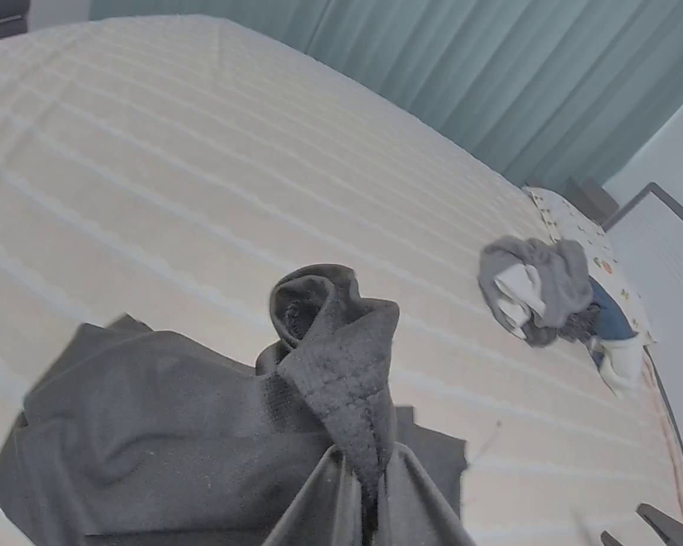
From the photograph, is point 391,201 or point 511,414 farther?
point 391,201

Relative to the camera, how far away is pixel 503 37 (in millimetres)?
1076

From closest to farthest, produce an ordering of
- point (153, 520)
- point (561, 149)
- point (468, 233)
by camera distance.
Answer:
point (153, 520) < point (468, 233) < point (561, 149)

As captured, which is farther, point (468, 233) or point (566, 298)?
point (468, 233)

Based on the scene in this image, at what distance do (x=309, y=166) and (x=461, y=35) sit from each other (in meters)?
1.246

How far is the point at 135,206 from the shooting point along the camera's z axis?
300 mm

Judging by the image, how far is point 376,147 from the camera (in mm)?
694

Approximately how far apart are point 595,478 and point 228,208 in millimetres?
654

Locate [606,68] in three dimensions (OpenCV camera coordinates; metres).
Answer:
(1.210, -0.988, 0.974)

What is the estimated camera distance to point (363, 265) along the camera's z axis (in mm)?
399

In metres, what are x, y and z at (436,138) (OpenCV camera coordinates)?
(0.335, -0.490, 1.035)

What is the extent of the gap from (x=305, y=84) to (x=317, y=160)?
17.99 inches

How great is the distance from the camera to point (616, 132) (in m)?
1.134

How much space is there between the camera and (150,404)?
0.173 meters

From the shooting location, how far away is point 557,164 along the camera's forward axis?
1.362 metres

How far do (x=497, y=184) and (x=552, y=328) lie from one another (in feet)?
2.533

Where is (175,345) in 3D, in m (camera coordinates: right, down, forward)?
(-0.123, 0.052, 0.209)

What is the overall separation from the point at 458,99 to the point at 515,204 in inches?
27.31

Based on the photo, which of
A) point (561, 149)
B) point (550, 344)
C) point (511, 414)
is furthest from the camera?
point (561, 149)

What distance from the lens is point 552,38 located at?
995 mm

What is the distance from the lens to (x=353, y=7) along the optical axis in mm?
1171

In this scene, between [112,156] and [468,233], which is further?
[468,233]

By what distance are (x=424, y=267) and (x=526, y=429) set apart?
0.273m
